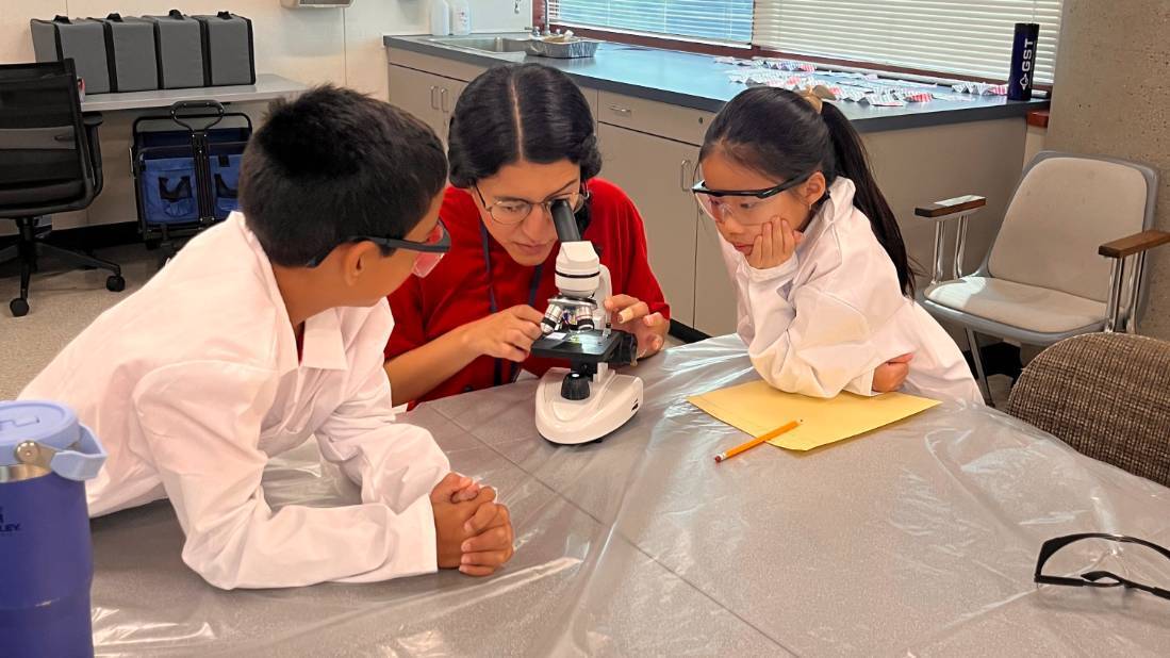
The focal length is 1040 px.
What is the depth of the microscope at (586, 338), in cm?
148.0
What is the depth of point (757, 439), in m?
1.477
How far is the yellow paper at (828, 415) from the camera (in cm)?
158.0
